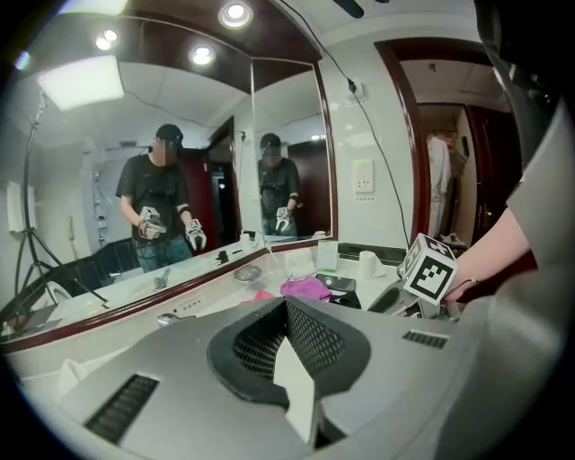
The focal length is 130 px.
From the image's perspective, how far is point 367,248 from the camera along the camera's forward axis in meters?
0.604

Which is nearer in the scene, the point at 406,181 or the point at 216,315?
the point at 216,315

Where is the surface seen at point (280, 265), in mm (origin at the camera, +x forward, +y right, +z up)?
(622, -17, -182)

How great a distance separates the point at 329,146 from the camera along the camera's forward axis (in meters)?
0.602

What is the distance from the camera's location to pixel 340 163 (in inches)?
23.75

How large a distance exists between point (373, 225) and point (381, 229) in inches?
1.71

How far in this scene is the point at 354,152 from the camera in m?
0.549

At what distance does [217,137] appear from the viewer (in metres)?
1.199

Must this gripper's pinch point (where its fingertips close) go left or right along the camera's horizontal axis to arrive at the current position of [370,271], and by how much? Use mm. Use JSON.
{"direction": "right", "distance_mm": 352}

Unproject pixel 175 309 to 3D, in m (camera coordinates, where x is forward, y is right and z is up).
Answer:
(0.307, -0.330, -0.252)

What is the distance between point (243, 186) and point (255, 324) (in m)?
1.122

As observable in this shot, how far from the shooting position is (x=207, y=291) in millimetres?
397

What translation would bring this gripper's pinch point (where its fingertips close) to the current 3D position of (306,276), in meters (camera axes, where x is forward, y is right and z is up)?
(0.462, 0.091, -0.165)

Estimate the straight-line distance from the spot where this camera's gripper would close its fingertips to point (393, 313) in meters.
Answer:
0.202

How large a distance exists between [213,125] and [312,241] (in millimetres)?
1643

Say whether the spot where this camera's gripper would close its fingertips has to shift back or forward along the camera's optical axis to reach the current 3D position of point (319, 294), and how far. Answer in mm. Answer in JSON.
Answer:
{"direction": "forward", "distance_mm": 314}

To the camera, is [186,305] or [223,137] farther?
[223,137]

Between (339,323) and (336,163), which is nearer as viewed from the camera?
(339,323)

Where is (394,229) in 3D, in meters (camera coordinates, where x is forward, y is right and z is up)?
(0.515, 0.501, -0.012)

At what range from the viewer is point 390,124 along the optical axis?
41.6 centimetres

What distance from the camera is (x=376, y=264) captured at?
19.30 inches

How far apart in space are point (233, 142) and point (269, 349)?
1.359 meters

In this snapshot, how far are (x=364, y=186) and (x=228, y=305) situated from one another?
2.440 ft

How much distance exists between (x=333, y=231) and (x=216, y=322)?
0.685 m

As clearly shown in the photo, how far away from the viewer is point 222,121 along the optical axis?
1108 mm

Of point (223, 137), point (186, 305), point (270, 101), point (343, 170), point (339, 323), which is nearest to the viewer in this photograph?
point (339, 323)

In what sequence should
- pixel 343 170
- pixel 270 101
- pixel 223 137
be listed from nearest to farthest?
pixel 343 170
pixel 270 101
pixel 223 137
